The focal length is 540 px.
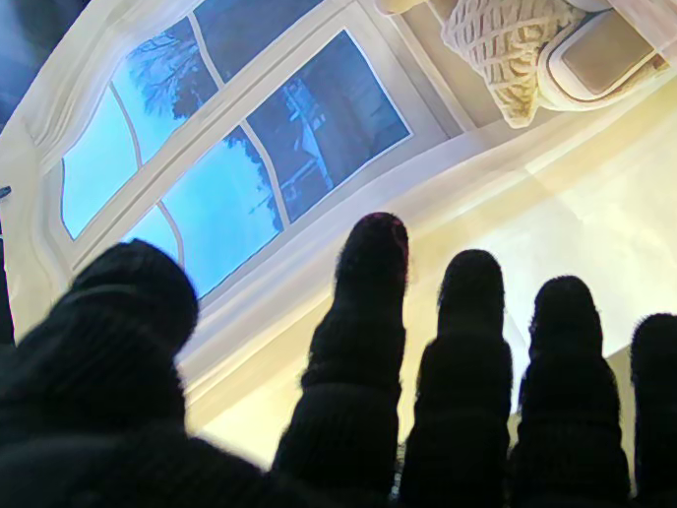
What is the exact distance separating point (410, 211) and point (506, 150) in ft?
0.466

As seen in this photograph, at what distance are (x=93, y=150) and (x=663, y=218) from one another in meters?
0.939

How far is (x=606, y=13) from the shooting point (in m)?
0.634

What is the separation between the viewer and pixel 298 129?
80.0 cm

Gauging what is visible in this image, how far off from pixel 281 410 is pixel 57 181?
0.657 m

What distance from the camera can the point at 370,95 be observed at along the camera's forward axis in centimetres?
74.9

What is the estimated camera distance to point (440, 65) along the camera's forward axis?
2.360 feet

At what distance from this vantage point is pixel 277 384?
0.728 m

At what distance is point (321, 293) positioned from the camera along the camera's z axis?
0.721 metres

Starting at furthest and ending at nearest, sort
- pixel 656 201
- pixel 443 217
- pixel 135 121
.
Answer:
pixel 135 121 > pixel 443 217 > pixel 656 201

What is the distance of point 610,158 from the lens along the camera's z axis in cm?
58.7

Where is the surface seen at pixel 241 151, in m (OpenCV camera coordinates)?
(-0.141, -0.156, 0.848)

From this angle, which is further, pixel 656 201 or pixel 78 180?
pixel 78 180

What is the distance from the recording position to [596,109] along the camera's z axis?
61.0 centimetres

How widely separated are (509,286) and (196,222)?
19.31 inches

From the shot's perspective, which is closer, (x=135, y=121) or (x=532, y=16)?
(x=532, y=16)

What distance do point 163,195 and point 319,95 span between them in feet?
1.011

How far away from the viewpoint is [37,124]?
115.6cm

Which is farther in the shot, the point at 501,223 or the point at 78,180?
the point at 78,180

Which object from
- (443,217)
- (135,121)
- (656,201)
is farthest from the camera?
(135,121)

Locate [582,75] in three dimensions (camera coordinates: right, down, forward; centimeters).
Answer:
(30.2, -22.2, 63.0)

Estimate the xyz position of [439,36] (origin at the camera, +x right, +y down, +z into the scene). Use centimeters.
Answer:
(14.1, -29.9, 73.1)

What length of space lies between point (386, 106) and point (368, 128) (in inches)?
1.48
